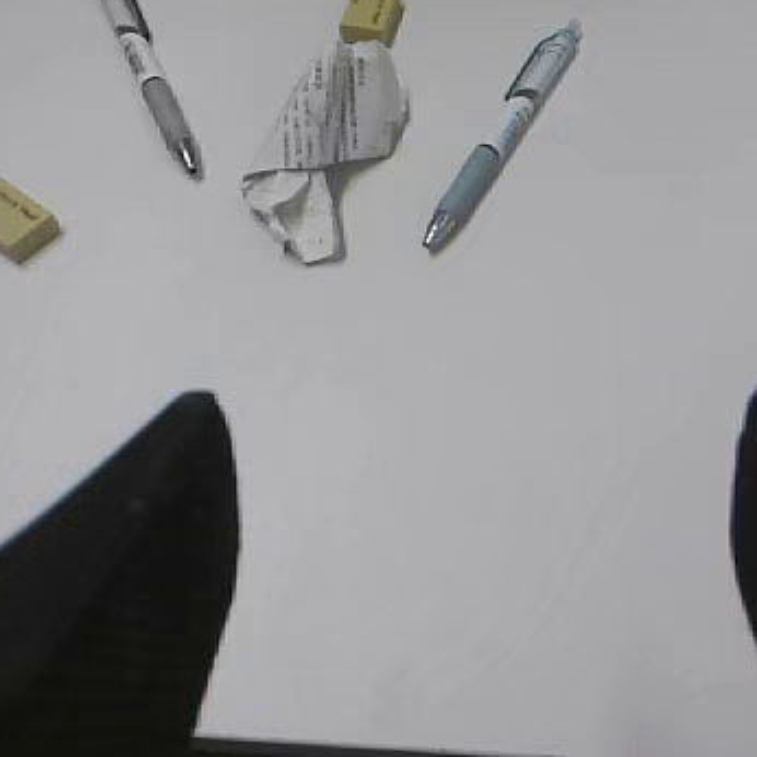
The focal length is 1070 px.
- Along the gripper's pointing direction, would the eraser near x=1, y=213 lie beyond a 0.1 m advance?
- yes
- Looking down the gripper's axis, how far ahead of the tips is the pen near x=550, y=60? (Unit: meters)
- 0.364 m
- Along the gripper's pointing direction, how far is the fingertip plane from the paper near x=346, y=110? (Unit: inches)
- 12.4 in
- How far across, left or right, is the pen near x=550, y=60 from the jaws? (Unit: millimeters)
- right: 32 mm
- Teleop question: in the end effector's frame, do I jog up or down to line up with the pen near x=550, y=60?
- down
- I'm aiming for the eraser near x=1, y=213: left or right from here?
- left
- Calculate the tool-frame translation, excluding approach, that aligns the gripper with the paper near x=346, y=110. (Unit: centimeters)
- left: 5.3 cm, down: 5.6 cm
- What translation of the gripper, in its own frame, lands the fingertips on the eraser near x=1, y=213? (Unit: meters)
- left: 0.181 m, down: 0.086 m, forward: 0.283 m
